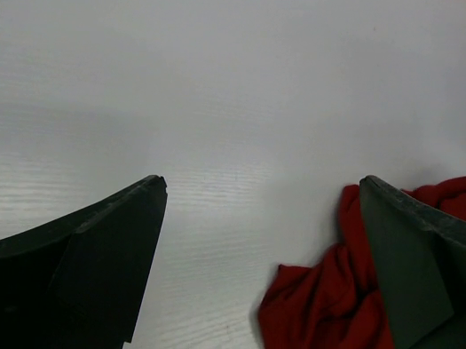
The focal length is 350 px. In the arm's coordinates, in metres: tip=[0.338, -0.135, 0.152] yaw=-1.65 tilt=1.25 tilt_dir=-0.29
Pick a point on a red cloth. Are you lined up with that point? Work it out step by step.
Red cloth: pixel (322, 306)
Going straight down, the gripper lands at: (171, 210)
Error right in the image: about 0.127 m
Error up in the image: about -0.075 m
Image right, in the arm's axes = (cos(yaw), sin(yaw)) = (cos(-1.65), sin(-1.65)) = (-0.079, -0.997)
Image up, in the arm's axes = (-sin(yaw), cos(yaw)) = (0.997, -0.079)
Move = error right * image right + error up * image up = 0.127 * (-0.079, -0.997) + (-0.075) * (0.997, -0.079) = (-0.085, -0.121) m
New position = tip + move = (0.338, -0.135) + (-0.085, -0.121) = (0.253, -0.256) m
Distance to move = sqrt((-0.085)^2 + (-0.121)^2) = 0.148 m
Lined up (within 0.02 m)? 0.148 >= 0.02, so no
